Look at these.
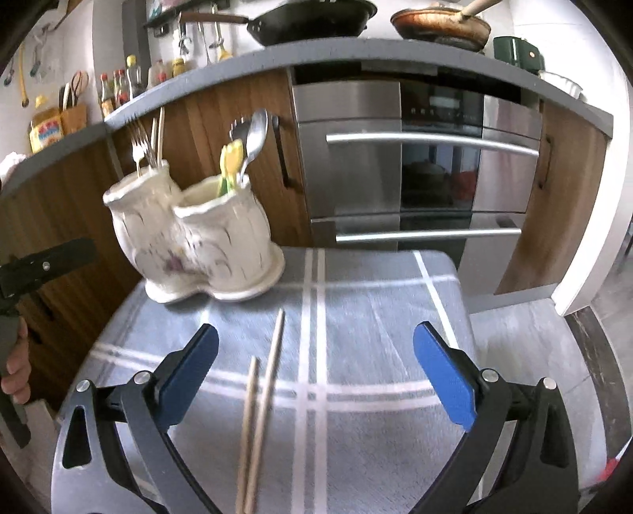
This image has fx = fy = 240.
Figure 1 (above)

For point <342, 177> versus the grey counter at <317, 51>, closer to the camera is the grey counter at <317, 51>.
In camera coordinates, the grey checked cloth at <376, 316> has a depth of 222mm.
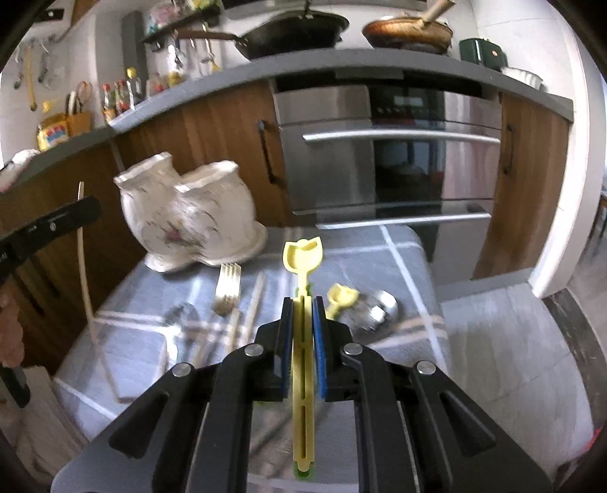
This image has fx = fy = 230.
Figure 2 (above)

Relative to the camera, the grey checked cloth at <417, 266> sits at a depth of 239mm.
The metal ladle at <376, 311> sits 190mm from the camera.
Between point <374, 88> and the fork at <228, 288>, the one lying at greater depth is point <374, 88>.
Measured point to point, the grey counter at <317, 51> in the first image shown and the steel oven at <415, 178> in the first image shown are 323mm apart.
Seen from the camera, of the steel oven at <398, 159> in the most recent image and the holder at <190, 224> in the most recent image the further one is the steel oven.
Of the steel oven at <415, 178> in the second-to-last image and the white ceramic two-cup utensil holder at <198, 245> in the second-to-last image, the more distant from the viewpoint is the steel oven.
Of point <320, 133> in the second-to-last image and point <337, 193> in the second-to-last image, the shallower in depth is point <320, 133> in the second-to-last image.
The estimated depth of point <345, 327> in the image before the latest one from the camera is 218mm.
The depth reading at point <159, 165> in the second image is 226mm.
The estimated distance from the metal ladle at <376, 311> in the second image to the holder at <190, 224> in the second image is 211mm.
